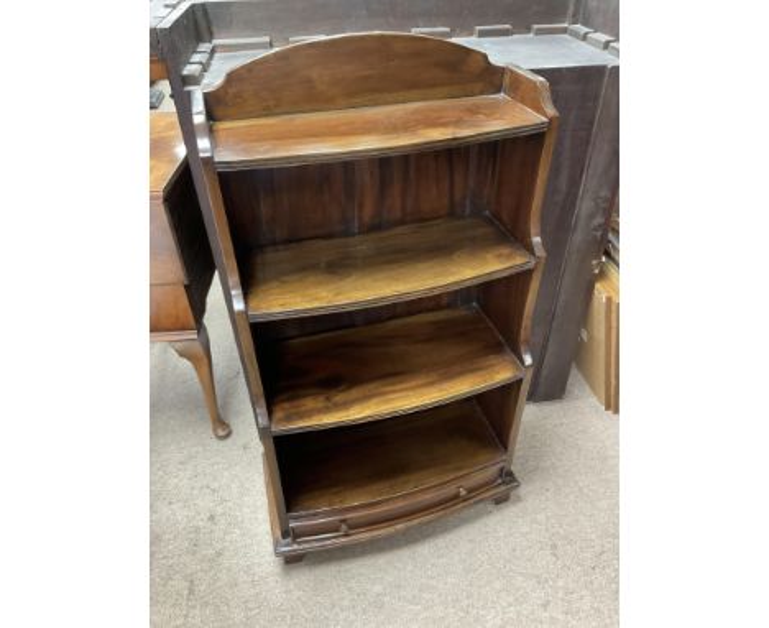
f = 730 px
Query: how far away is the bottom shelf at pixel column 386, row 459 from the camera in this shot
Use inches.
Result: about 64.9 inches
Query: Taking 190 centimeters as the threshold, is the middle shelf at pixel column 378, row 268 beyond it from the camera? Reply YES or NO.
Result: NO
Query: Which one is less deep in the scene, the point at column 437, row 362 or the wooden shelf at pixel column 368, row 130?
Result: the wooden shelf at pixel column 368, row 130
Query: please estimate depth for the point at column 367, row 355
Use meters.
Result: about 1.525 meters
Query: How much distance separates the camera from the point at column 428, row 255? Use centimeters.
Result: about 136.3 centimeters
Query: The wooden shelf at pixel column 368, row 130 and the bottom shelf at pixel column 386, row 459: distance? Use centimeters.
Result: about 79.5 centimeters
